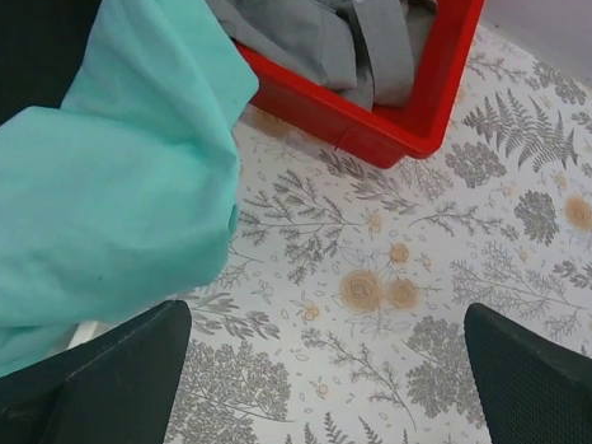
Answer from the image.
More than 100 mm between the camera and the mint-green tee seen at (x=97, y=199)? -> yes
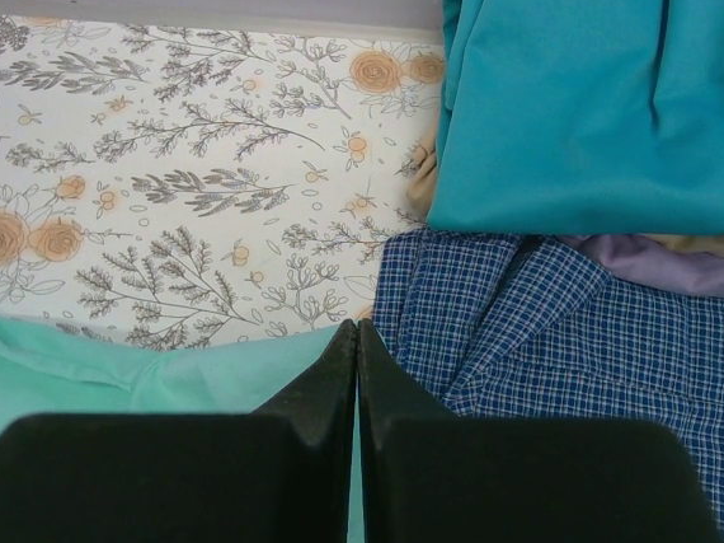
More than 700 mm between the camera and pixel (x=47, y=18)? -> no
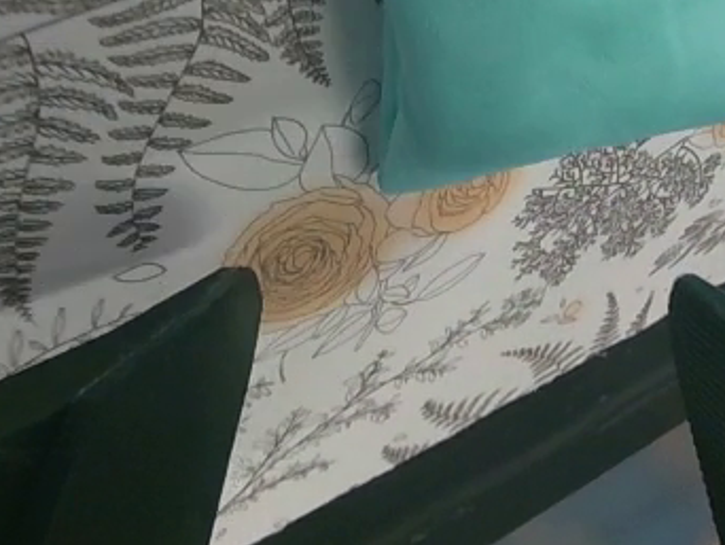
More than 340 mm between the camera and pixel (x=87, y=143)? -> no
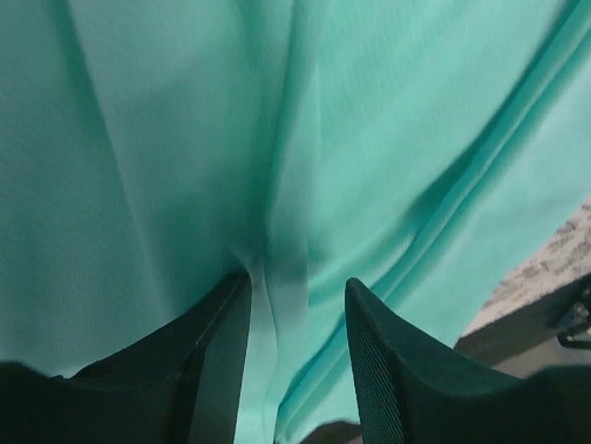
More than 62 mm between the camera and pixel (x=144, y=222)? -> yes
